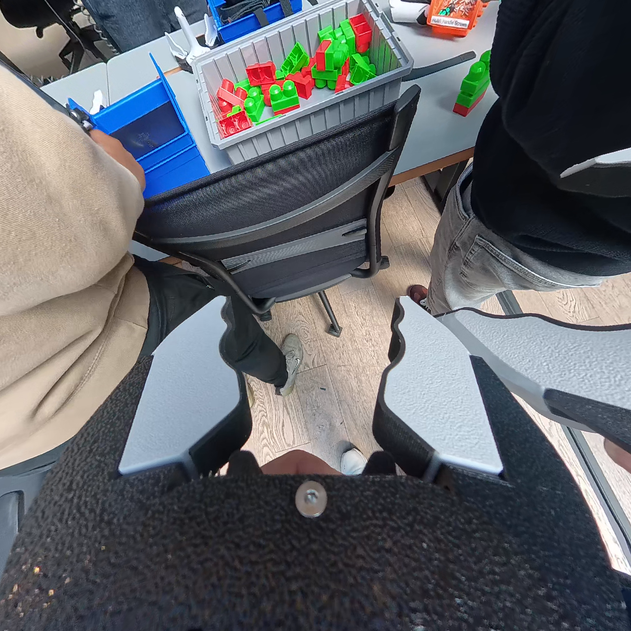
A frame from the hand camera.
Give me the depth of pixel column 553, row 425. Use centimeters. around 102.3 cm
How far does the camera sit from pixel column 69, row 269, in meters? around 0.187 m
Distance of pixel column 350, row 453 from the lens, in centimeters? around 106.8 cm
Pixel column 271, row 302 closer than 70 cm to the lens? nope
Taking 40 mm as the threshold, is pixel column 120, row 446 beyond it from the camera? yep
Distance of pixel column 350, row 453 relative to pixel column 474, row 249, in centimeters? around 90.5 cm
